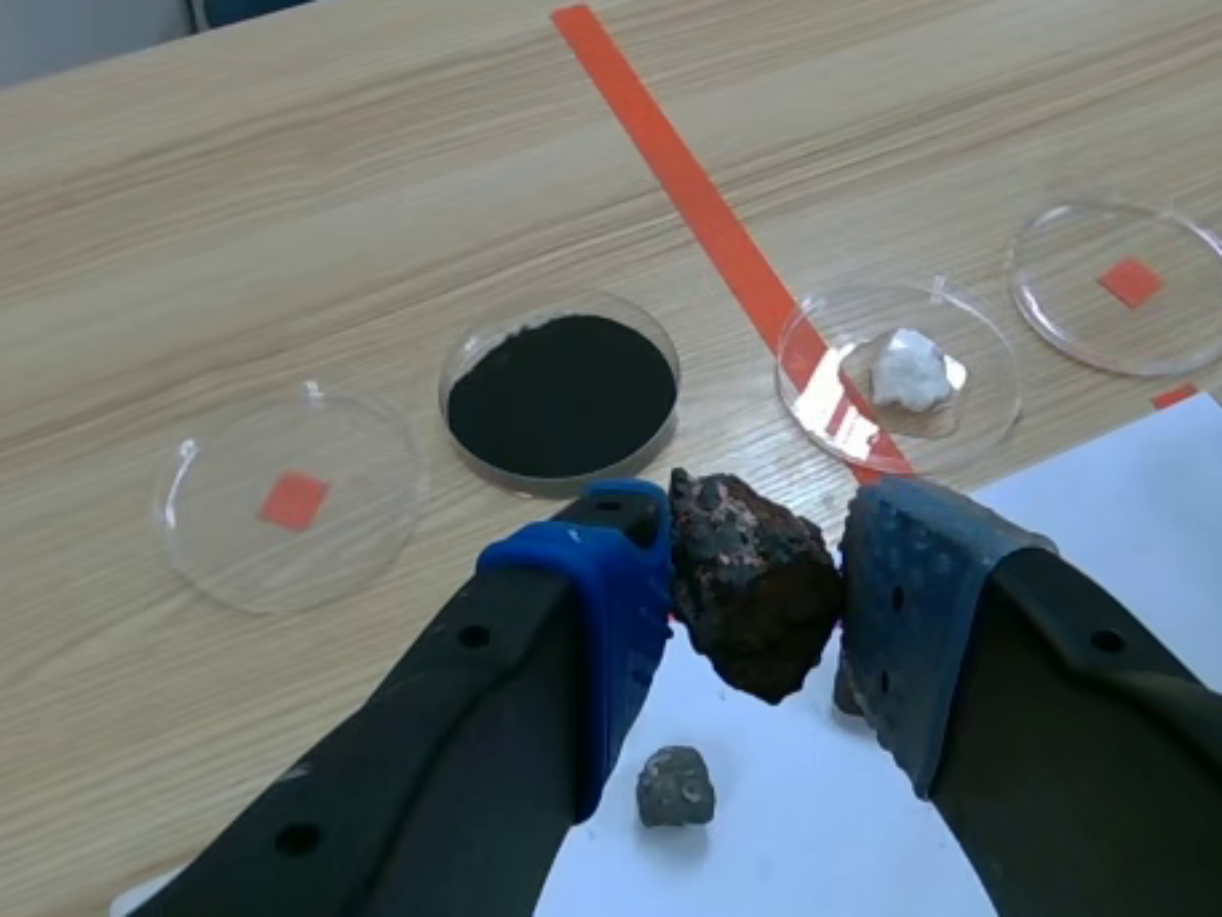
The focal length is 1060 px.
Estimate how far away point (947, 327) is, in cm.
40.8
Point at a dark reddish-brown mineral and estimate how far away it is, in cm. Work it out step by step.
Location: (747, 581)
Edges: (753, 488), (759, 699)
Size in the image = sqrt((759 - 753)^2 + (699 - 488)^2) = 211 px
Physical size: about 2.9 cm
Distance from the camera = focal length * physical size / size in the image = 1060 * 2.9 / 211 = 14.6 cm
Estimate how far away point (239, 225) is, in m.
0.445
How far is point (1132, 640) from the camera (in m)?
0.098
